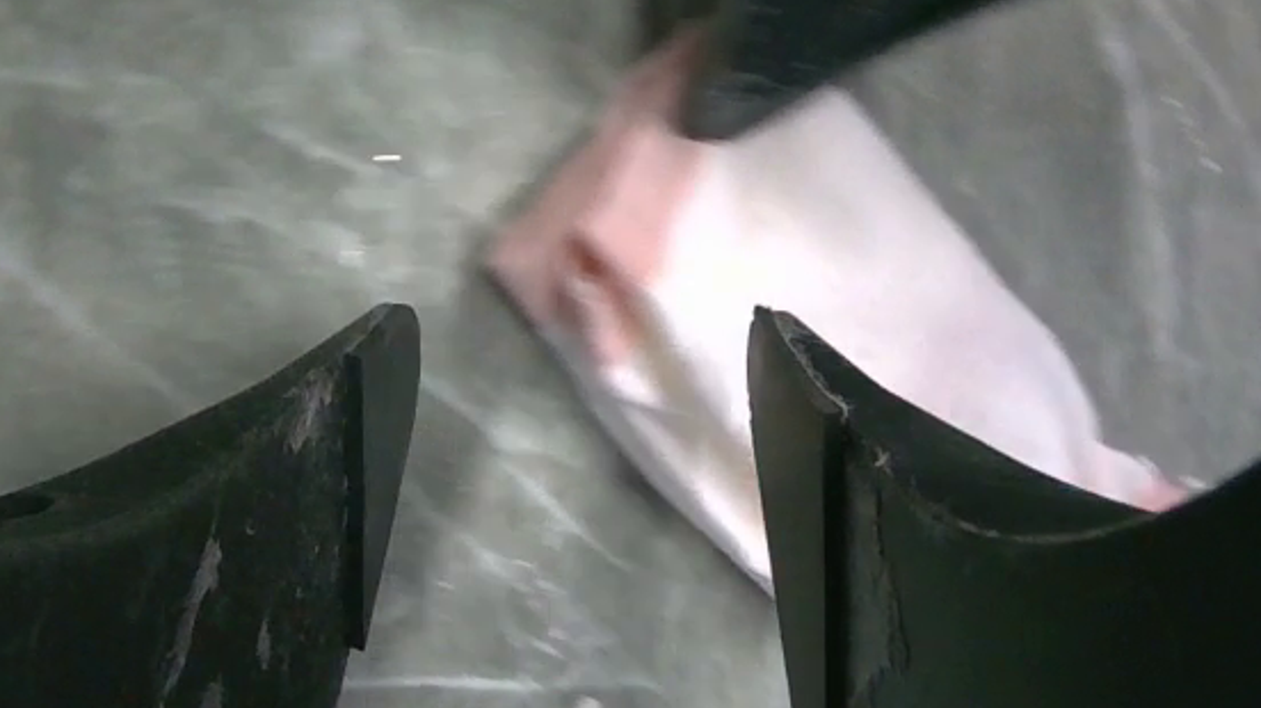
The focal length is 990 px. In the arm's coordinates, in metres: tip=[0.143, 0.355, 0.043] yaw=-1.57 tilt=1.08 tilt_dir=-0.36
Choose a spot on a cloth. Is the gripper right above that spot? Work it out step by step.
Cloth: pixel (679, 231)
Going straight down, the gripper lands at: (490, 335)
Error right in the picture: about 0.031 m
Error up in the picture: about 0.018 m
Picture right, in the arm's axes = (cos(yaw), sin(yaw)) = (cos(-1.57), sin(-1.57)) = (0.001, -1.000)
Picture up, in the arm's axes = (-sin(yaw), cos(yaw)) = (1.000, 0.001)
Move = error right * picture right + error up * picture up = 0.031 * (0.001, -1.000) + 0.018 * (1.000, 0.001) = (0.018, -0.031) m
New position = tip + move = (0.143, 0.355) + (0.018, -0.031) = (0.161, 0.324) m
Distance to move = sqrt(0.018^2 + (-0.031)^2) = 0.036 m
Lined up (within 0.02 m)? 0.036 >= 0.02, so no
